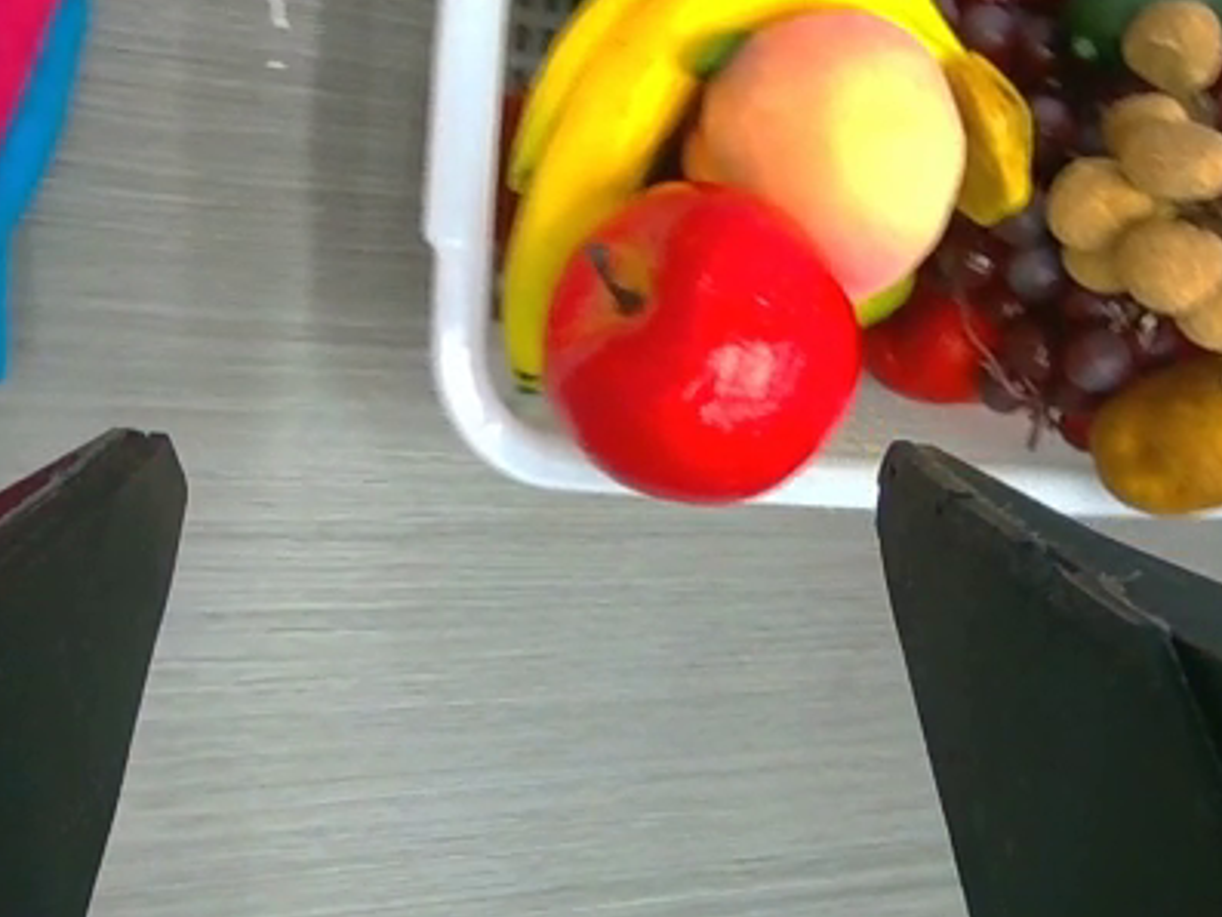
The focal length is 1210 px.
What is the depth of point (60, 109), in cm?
36.4
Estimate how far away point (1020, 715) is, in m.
0.106
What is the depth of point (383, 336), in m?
0.409
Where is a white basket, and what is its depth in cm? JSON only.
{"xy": [481, 29], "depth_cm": 31.5}
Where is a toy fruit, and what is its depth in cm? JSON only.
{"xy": [841, 133], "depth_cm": 30.5}
